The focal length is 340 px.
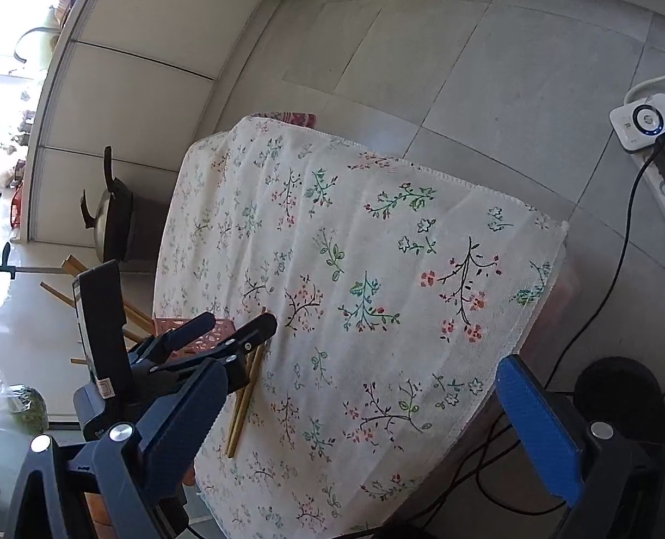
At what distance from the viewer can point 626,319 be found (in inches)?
10.93

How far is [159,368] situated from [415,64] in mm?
629

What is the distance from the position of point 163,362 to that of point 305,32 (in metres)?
1.006

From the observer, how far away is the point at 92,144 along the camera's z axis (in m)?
0.960

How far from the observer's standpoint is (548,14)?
13.27 inches

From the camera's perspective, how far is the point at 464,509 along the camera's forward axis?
39.7 centimetres

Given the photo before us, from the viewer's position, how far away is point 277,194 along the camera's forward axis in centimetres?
33.6

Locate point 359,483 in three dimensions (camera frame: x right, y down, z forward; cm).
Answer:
(1.8, 16.9, 22.4)

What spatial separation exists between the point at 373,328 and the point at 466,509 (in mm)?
413

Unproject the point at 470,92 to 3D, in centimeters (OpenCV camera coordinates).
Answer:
(21.8, -28.9, 45.4)

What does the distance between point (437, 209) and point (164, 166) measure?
1.307 metres

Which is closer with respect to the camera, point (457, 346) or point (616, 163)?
point (457, 346)

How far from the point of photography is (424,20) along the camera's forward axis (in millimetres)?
524

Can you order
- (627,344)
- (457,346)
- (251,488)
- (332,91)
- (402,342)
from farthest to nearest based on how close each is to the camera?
(332,91), (251,488), (627,344), (402,342), (457,346)

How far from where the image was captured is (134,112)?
998 millimetres

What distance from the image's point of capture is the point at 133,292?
111.8 centimetres

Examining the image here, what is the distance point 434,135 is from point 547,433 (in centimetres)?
52.4

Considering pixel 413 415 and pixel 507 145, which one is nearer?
pixel 413 415

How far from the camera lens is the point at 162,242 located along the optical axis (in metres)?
0.651

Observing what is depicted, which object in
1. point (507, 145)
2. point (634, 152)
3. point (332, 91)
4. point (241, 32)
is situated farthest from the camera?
point (241, 32)

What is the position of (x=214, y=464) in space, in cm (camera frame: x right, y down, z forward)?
(-19.5, 30.8, 44.5)

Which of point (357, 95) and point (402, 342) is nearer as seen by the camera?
point (402, 342)

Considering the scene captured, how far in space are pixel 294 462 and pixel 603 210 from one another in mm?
457
